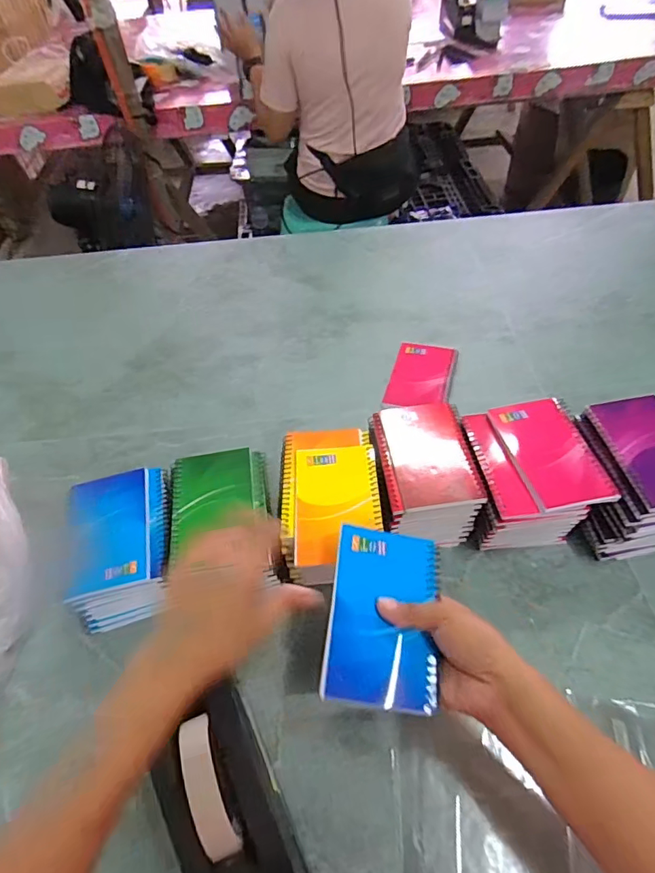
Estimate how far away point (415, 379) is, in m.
0.710
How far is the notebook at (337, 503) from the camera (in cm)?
48.7
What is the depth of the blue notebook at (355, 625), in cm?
39.0
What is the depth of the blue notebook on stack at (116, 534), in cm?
49.7
